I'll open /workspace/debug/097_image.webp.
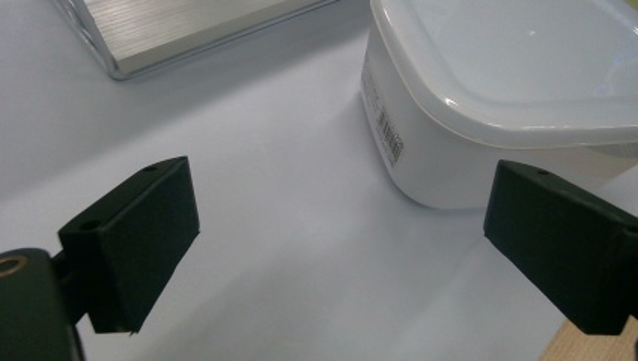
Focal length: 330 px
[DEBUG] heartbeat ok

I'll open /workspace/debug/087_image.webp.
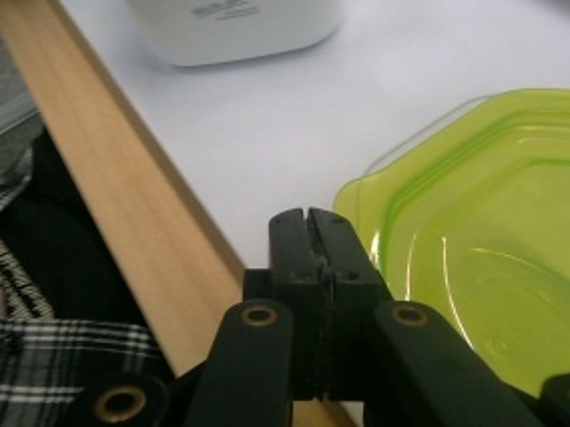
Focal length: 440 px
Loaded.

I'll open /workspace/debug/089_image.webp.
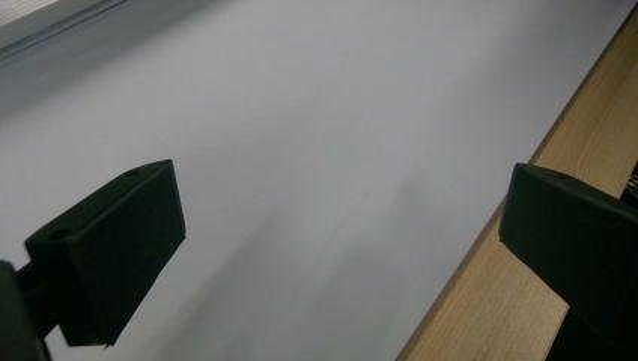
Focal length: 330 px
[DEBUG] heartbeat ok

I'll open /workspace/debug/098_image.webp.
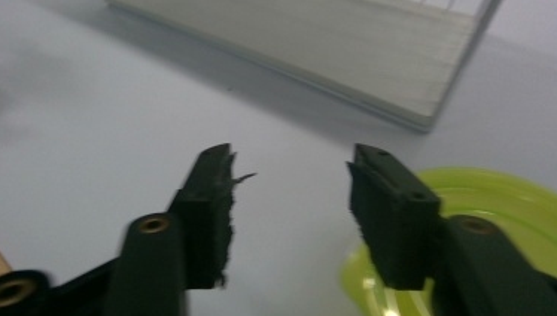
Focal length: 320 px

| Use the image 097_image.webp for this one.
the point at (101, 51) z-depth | 181 mm. |
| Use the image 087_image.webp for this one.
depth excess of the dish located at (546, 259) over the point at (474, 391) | 96 mm. |
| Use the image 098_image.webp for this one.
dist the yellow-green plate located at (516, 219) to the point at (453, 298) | 174 mm. |
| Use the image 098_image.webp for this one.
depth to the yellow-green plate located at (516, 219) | 200 mm. |
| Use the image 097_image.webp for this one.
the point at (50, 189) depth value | 147 mm. |
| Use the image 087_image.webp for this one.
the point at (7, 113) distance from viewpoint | 1201 mm. |
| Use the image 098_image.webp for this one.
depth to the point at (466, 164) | 228 mm. |
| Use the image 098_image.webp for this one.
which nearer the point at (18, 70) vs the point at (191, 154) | The point at (191, 154). |
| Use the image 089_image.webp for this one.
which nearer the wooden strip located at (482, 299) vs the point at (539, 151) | The wooden strip located at (482, 299). |
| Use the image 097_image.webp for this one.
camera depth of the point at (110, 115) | 174 mm. |
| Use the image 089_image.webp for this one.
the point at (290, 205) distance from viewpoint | 136 mm. |
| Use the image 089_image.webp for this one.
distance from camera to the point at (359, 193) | 140 mm. |
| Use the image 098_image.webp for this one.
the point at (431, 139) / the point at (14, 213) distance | 303 mm. |
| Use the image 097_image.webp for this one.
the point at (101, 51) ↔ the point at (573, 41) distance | 235 mm. |
